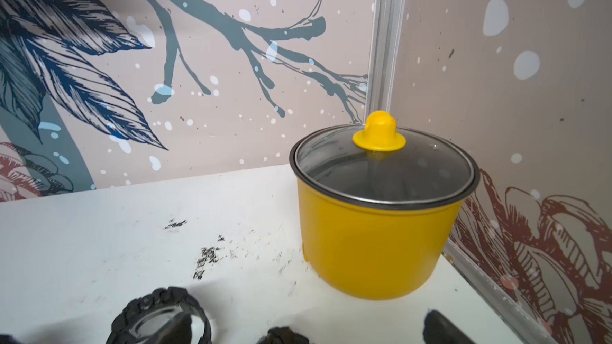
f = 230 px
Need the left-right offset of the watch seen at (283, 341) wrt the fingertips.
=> Roughly 1.8 centimeters to the left for the watch seen at (283, 341).
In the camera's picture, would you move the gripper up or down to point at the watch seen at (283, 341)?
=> Shift down.
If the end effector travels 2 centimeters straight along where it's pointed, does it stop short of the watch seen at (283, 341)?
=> Yep.
